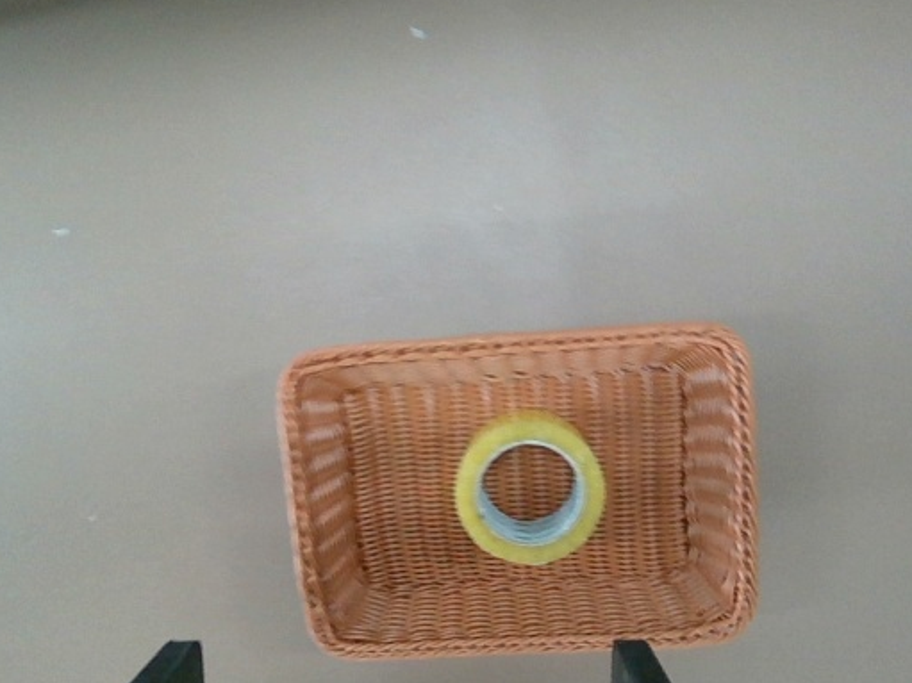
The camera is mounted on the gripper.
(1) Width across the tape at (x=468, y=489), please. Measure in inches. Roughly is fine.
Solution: 5 in.
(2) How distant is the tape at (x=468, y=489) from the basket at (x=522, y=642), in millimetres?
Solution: 122 mm.
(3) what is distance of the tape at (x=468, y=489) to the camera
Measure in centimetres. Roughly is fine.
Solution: 54 cm.
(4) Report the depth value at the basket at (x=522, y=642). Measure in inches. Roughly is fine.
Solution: 20 in.
